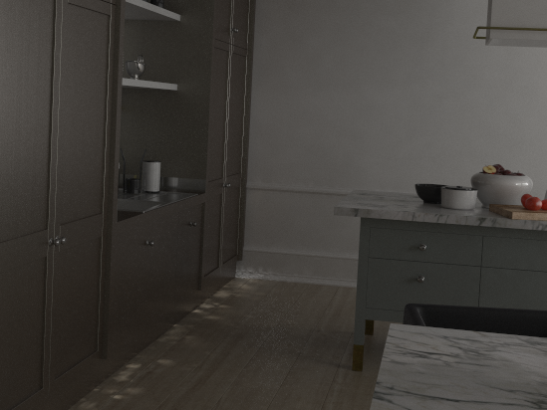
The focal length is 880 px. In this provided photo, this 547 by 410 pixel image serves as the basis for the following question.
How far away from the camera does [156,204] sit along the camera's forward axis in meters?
4.25

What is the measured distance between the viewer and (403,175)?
221 inches

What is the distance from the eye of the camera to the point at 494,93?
5.46 m

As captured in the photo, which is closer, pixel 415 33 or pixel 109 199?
pixel 109 199

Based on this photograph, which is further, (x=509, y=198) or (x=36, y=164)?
(x=509, y=198)

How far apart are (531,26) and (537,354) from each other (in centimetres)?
217

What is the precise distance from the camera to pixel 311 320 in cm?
475

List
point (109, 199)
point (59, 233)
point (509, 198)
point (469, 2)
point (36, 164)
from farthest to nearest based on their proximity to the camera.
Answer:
1. point (469, 2)
2. point (509, 198)
3. point (109, 199)
4. point (59, 233)
5. point (36, 164)

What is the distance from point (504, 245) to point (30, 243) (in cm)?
197

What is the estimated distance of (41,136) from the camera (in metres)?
2.81

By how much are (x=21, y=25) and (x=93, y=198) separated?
844 mm

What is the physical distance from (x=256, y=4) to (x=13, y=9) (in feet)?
10.7

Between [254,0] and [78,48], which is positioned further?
[254,0]

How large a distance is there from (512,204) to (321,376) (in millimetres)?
1141

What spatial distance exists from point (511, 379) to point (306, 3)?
409 centimetres

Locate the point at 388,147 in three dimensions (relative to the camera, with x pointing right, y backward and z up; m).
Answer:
(0.73, -5.61, 0.37)

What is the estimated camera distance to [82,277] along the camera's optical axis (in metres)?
3.24

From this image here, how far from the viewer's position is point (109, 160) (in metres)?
3.39

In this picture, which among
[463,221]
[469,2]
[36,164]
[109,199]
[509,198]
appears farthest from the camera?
[469,2]

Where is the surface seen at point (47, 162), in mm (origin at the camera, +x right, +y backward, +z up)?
(-737, -2873, 138)

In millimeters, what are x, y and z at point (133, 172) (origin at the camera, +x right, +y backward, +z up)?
(-770, -4834, 178)

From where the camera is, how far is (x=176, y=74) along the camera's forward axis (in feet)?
15.5

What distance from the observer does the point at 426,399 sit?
1726 millimetres
